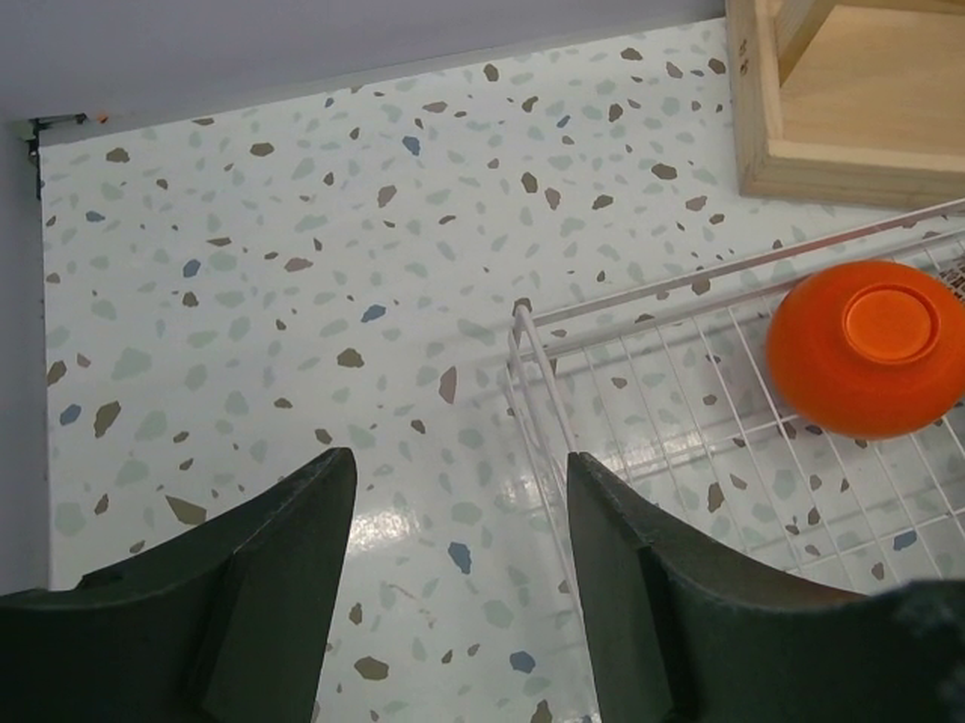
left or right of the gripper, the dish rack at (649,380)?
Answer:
Right.
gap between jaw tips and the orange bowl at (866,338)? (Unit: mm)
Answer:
Around 276 millimeters.
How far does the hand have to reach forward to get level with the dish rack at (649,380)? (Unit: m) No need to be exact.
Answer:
Around 0.19 meters.
